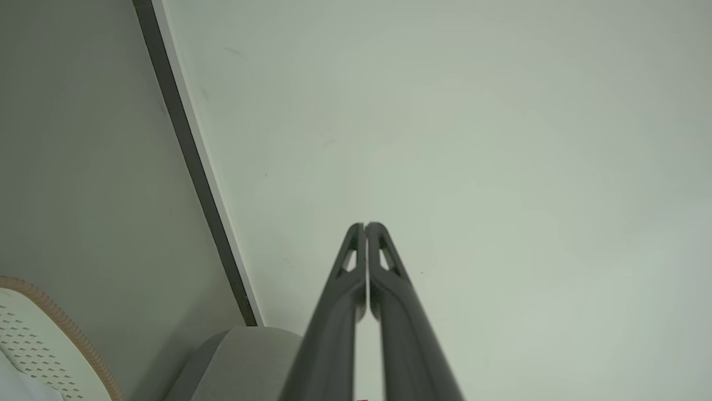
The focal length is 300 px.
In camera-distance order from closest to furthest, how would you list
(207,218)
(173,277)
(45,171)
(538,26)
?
(45,171)
(538,26)
(173,277)
(207,218)

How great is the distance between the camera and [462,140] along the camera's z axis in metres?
0.69

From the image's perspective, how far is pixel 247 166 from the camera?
0.76 metres

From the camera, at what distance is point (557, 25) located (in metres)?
0.57

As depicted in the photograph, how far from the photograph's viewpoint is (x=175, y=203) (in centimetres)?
71.4

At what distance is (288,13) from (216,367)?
0.78 meters

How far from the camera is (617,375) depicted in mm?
1005

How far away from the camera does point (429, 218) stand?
0.79m

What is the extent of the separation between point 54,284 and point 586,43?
3.417 feet

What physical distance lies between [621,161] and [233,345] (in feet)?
3.39

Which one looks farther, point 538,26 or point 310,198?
point 310,198

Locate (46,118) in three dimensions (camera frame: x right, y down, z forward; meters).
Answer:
(-0.468, -0.124, 0.433)

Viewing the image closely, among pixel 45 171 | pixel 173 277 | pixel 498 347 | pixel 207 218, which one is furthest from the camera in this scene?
pixel 498 347

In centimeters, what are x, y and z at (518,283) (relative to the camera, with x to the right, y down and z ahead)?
(48.3, 24.6, 85.8)

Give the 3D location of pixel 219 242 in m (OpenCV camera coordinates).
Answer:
(-0.400, 0.124, 0.868)

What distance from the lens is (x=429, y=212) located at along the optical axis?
0.78 metres

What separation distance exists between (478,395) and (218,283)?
103.6 cm

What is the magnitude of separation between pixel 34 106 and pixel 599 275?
129.5cm

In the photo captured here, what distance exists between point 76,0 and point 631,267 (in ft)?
4.60

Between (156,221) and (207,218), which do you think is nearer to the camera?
(156,221)

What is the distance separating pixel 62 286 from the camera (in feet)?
1.46

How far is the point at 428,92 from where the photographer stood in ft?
2.14

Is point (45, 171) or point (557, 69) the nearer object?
point (45, 171)
